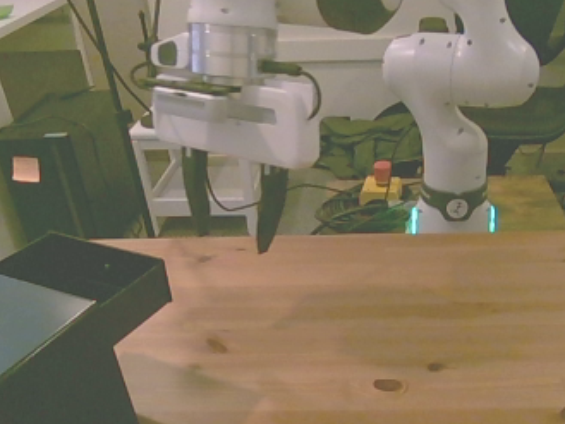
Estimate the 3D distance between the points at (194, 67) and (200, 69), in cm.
1.0
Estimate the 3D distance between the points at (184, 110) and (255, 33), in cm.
12.2
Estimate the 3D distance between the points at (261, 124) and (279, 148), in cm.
2.9
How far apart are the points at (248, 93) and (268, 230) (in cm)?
13.9
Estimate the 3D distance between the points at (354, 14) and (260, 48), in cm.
9.6
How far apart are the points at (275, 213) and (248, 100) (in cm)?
11.7
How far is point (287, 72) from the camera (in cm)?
63.1
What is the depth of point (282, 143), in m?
0.639
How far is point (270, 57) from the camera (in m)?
0.644
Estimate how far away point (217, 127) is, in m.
0.677
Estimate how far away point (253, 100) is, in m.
0.644
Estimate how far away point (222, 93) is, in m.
0.646
